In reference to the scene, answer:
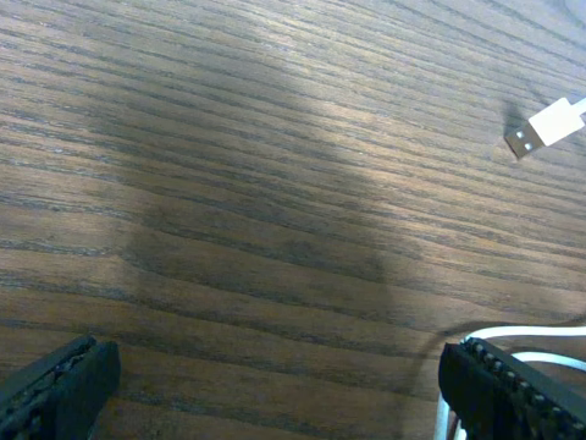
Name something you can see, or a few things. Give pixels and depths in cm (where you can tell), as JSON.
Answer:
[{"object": "white USB plug", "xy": [543, 126], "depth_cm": 17.1}, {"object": "white strand", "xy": [571, 330]}]

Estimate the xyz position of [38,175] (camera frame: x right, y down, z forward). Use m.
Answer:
(-0.072, -0.013, 0.109)

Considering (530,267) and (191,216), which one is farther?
(530,267)

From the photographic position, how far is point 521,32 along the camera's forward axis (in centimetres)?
21.3

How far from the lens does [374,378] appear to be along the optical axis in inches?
4.84

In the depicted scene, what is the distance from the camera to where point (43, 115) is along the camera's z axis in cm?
11.5

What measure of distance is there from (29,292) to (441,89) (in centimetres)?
17.2

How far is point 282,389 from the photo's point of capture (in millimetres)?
113

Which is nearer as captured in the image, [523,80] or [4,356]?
[4,356]

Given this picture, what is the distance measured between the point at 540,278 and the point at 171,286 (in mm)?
142

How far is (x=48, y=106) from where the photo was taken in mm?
116

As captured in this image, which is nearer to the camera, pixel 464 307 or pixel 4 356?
pixel 4 356

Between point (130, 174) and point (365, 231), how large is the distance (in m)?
0.079

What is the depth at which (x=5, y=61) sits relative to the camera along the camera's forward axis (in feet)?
0.380

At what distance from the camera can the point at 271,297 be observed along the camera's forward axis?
0.395 ft

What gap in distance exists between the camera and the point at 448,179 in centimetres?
16.1

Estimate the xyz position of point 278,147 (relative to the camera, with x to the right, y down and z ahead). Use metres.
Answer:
(-0.005, -0.025, 0.139)
